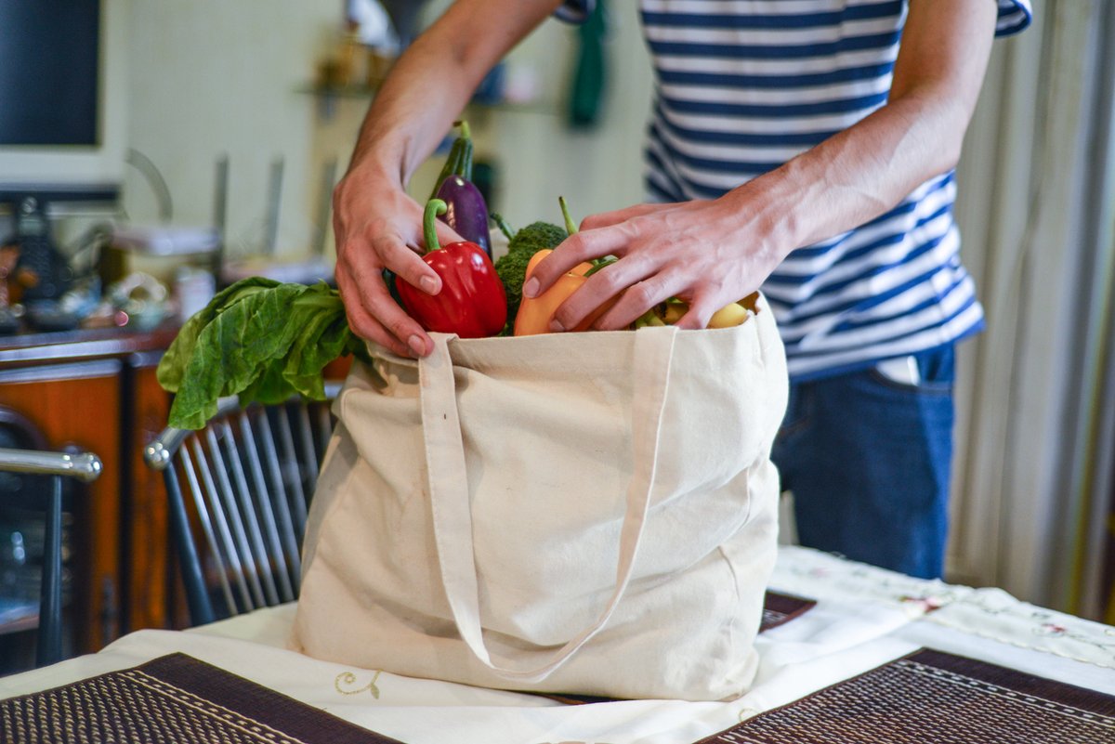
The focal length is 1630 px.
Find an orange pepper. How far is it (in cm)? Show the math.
Pixel: (553, 300)
Edge pixels: (515, 325), (591, 267)
Size in pixels = √((591 − 515)² + (325 − 267)²) = 96 px
Actual size ≈ 7.5 cm
Distance from the camera = focal length × actual size ÷ size in pixels = 1630 × 7.5 ÷ 96 = 127.3 cm
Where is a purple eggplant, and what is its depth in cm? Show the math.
Pixel: (465, 211)
Edge pixels: (447, 178), (490, 257)
Size in pixels = √((490 − 447)² + (257 − 178)²) = 90 px
Actual size ≈ 7.9 cm
Distance from the camera = focal length × actual size ÷ size in pixels = 1630 × 7.9 ÷ 90 = 143.1 cm
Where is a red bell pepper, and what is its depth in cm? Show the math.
Pixel: (458, 286)
Edge pixels: (426, 204), (479, 337)
Size in pixels = √((479 − 426)² + (337 − 204)²) = 143 px
Actual size ≈ 11.5 cm
Distance from the camera = focal length × actual size ÷ size in pixels = 1630 × 11.5 ÷ 143 = 131.1 cm
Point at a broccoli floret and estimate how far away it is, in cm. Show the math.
Pixel: (523, 257)
Edge pixels: (507, 326), (544, 222)
Size in pixels = √((544 − 507)² + (326 − 222)²) = 110 px
Actual size ≈ 9.3 cm
Distance from the camera = focal length × actual size ÷ size in pixels = 1630 × 9.3 ÷ 110 = 137.8 cm
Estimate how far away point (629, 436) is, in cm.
121.4
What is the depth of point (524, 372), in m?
1.236
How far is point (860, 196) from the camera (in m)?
1.472
